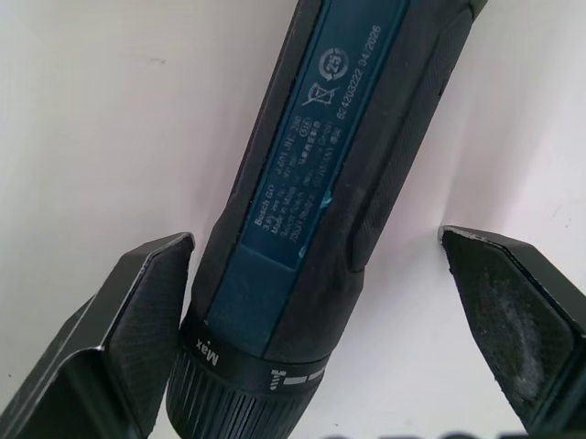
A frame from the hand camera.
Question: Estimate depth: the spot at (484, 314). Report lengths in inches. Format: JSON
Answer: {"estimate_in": 3.2}

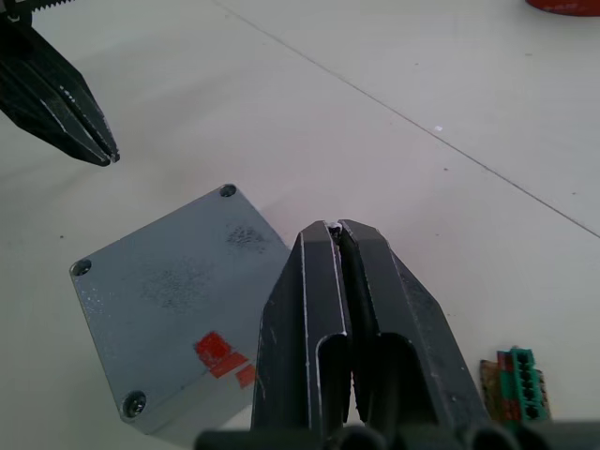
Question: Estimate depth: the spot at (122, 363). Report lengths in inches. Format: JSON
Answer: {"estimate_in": 4.6}

